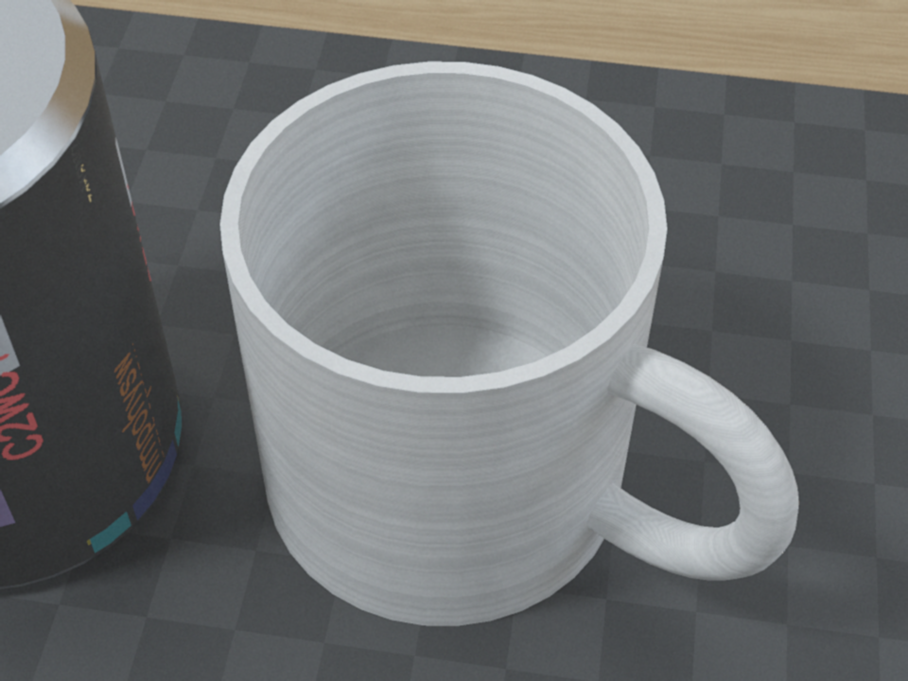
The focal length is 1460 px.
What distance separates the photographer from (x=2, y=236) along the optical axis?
8.89 inches

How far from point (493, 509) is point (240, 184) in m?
0.073

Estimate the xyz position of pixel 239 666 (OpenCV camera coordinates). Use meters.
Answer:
(-0.042, 0.065, 0.290)

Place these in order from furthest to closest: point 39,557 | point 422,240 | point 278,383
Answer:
point 422,240, point 39,557, point 278,383

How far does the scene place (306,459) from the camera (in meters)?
0.263

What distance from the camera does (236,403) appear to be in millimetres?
329

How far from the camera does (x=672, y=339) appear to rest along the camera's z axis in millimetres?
341

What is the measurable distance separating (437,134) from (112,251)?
70 mm

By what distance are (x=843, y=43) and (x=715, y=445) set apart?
1209 mm

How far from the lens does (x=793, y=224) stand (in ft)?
1.190

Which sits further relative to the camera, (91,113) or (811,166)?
(811,166)

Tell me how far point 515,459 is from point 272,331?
47 millimetres

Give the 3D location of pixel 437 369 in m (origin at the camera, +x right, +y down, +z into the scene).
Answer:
(-0.004, 0.007, 0.330)

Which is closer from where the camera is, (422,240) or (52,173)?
(52,173)

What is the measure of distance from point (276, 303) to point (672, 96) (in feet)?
0.481

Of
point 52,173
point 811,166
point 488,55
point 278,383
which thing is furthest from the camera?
point 488,55

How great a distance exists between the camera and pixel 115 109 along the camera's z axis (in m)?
0.386

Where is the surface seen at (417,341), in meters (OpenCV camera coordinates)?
(-0.008, 0.000, 0.334)

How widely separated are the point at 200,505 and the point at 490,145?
0.324ft

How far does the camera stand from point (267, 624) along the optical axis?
0.295 m

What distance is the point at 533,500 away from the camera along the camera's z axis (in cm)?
26.4

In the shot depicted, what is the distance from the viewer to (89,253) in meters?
0.247
